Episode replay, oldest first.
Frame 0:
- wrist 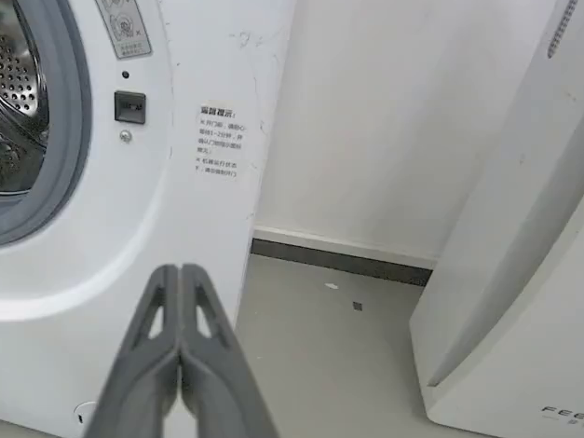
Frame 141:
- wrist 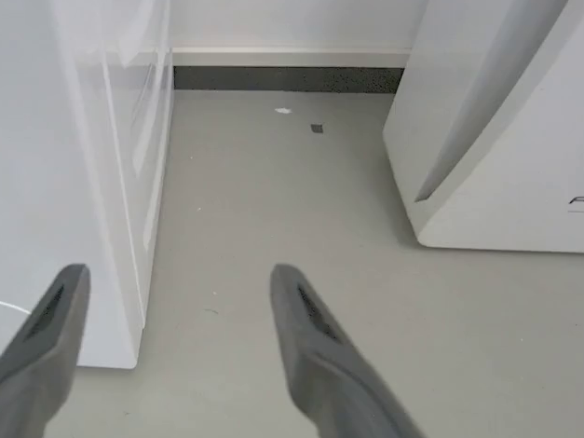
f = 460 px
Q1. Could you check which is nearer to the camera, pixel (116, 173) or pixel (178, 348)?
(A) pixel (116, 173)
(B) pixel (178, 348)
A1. (A)

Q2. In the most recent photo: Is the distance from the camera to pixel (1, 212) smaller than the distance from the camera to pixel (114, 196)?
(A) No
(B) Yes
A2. (B)

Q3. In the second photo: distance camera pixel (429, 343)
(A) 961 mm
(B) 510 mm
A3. (B)

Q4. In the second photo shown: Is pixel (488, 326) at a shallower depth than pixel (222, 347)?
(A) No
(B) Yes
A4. (A)

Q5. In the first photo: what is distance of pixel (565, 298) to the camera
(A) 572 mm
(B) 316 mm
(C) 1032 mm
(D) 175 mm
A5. (A)

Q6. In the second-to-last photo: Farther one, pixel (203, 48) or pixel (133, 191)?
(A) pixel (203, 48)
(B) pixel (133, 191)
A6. (B)

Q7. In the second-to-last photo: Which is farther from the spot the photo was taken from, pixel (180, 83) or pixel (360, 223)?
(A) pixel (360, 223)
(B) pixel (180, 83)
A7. (A)

